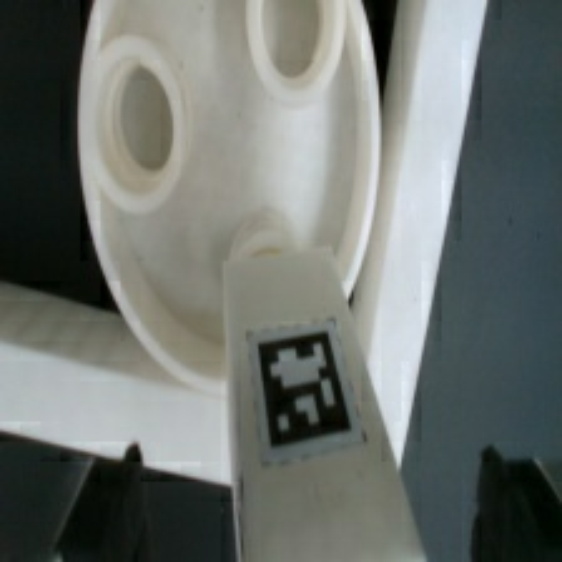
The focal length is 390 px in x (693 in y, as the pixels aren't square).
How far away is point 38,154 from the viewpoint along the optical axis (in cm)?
15.8

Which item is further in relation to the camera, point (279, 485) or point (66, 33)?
point (66, 33)

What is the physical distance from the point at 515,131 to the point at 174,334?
150 millimetres

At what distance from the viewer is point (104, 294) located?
16.8 centimetres

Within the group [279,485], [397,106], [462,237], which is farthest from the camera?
[462,237]

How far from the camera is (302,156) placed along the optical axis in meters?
0.155

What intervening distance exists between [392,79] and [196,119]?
74 millimetres

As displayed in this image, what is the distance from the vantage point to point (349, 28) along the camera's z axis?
13.9cm

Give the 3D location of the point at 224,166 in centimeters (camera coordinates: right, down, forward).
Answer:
(-2.3, -2.4, 15.4)

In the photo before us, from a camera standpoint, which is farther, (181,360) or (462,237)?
(462,237)

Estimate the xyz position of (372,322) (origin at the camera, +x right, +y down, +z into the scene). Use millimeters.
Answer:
(33, 10, 149)

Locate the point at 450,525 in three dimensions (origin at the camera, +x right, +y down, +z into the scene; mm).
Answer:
(84, 71, 202)

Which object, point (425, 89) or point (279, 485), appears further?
point (425, 89)

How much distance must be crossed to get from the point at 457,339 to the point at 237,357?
0.124 m

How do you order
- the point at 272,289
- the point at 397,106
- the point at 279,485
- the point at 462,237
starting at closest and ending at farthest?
the point at 279,485 → the point at 272,289 → the point at 397,106 → the point at 462,237

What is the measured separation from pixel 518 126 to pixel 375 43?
67 mm

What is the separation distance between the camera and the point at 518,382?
7.53 inches

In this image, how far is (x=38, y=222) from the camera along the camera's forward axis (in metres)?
0.162

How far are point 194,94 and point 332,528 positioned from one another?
105mm

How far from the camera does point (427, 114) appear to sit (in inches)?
5.35

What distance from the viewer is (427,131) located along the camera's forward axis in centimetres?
13.7

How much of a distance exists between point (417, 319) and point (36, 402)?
140 millimetres

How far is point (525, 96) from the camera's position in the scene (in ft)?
0.551
